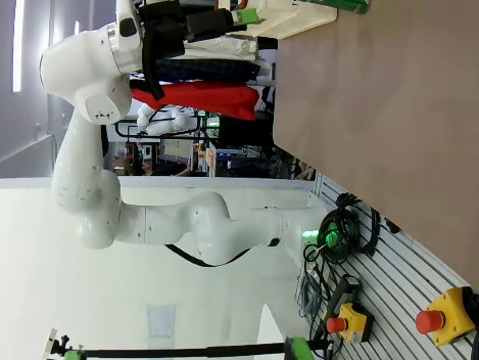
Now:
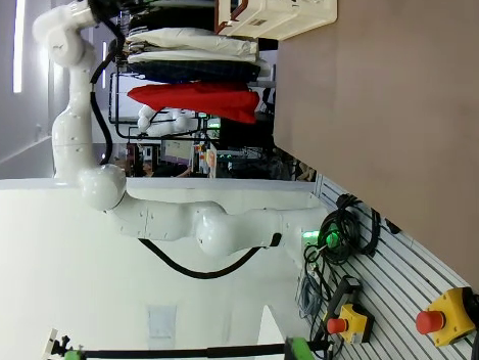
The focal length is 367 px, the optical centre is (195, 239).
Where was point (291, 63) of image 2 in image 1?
[291, 62]
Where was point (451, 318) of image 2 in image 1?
[451, 318]
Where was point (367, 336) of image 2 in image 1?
[366, 336]
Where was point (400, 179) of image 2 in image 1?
[400, 178]
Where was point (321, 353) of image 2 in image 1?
[320, 352]
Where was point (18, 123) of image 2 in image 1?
[18, 122]
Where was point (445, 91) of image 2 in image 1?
[445, 90]
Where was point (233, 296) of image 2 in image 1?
[232, 295]
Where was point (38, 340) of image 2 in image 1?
[38, 339]
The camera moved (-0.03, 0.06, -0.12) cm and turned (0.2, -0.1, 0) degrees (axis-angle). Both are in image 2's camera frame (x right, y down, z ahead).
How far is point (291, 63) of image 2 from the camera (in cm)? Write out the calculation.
In image 1: (291, 62)
Lens distortion: too large to triangulate
Depth ≈ 92.2 cm
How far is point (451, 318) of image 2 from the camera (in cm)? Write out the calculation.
In image 1: (451, 318)
Lens distortion: too large to triangulate
Depth ≈ 47.2 cm
